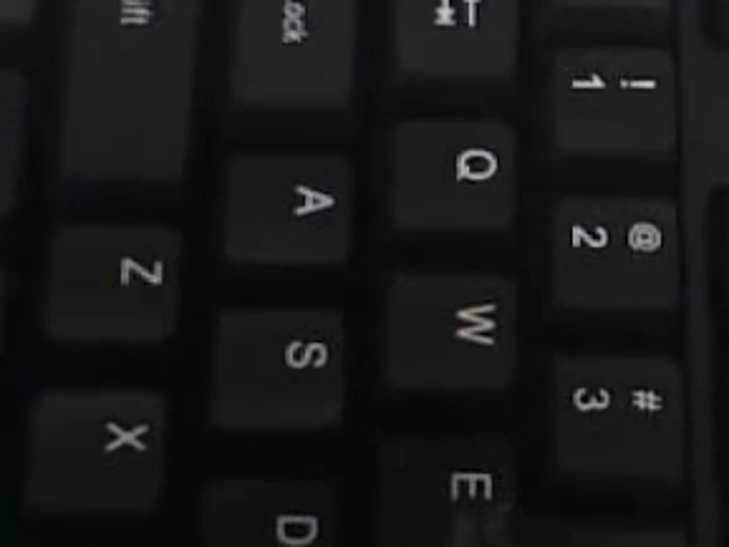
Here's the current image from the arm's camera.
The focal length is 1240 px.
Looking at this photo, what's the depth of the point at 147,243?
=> 147 millimetres, roughly.
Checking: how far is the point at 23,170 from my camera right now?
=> Estimated at 151 millimetres.
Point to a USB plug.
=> The camera can't see the USB plug from here.
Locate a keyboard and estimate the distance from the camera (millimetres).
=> 137,306, 145 millimetres
